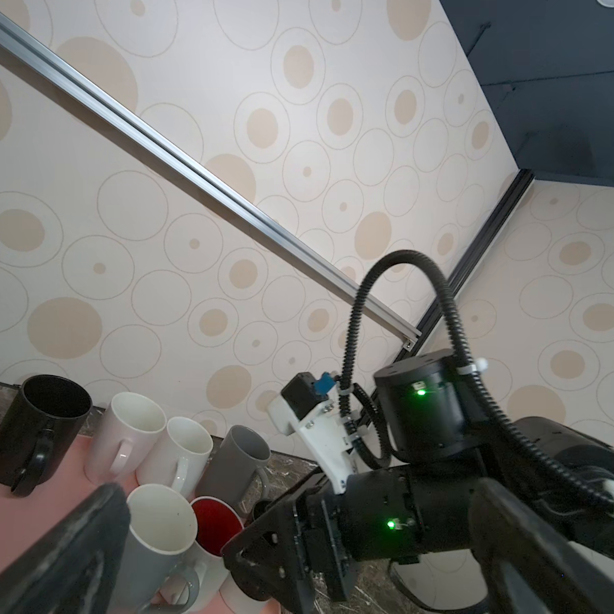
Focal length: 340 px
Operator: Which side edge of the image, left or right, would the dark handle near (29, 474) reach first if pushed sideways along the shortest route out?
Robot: left
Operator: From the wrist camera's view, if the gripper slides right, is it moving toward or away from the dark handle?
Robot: away from
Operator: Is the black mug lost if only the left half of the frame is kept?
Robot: no
